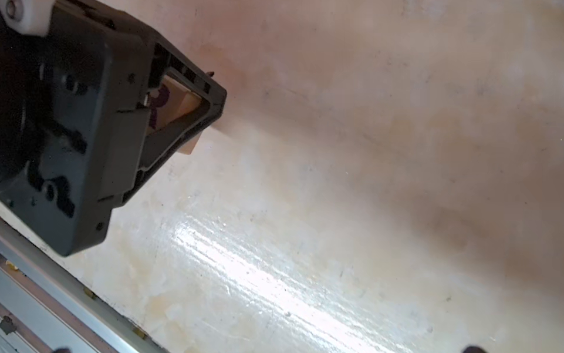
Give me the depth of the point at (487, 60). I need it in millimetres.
199
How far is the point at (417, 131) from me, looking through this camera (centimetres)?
20.8
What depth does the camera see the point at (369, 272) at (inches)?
8.4
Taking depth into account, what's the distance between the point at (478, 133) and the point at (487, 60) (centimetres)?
3.4
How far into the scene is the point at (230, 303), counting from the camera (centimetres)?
23.6
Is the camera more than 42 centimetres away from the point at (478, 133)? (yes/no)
No
